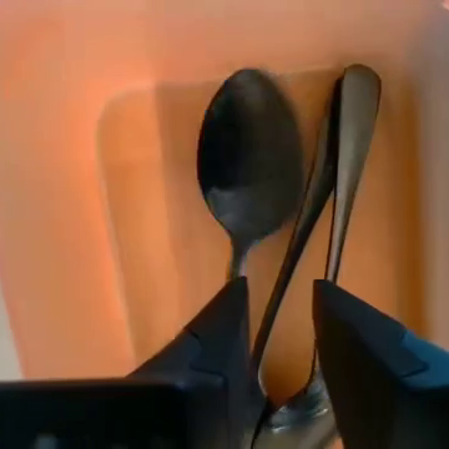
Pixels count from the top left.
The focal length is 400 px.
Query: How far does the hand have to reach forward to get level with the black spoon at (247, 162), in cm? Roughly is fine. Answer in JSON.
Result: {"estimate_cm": 4}
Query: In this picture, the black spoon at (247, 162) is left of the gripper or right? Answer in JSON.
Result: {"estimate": "left"}
